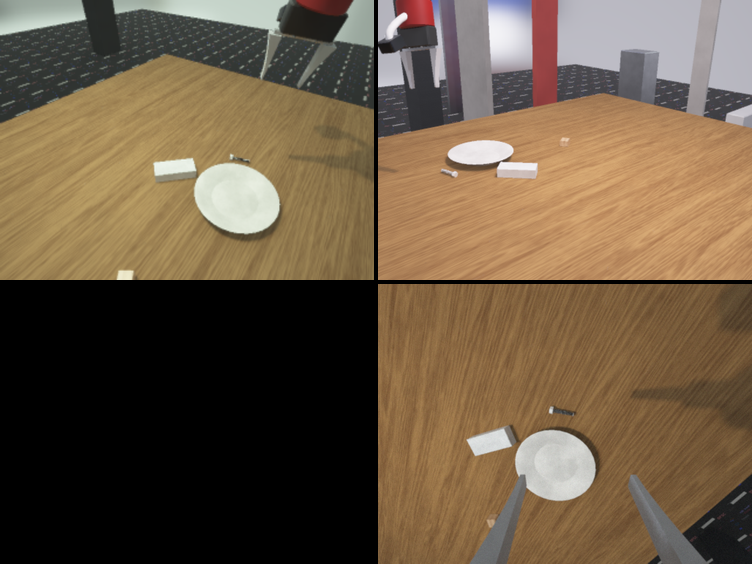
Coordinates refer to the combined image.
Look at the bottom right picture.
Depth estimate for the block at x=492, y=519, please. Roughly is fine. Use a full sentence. The block at x=492, y=519 appears at a camera distance of 40cm.
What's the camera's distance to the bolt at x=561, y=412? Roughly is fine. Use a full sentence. The bolt at x=561, y=412 has a depth from the camera of 30cm.
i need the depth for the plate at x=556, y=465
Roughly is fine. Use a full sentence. Along the camera's viewing axis, the plate at x=556, y=465 is 34cm out.
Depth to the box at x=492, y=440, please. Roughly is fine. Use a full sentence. From where the picture was taken, the box at x=492, y=440 is about 32cm away.
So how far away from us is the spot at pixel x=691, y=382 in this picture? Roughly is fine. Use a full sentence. The range from the camera to the spot at pixel x=691, y=382 is 26cm.
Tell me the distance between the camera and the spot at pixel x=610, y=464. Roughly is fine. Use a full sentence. The photo places the spot at pixel x=610, y=464 at a depth of 33cm.
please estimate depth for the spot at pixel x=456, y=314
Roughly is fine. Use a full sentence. The spot at pixel x=456, y=314 lies at roughly 28cm from the camera.
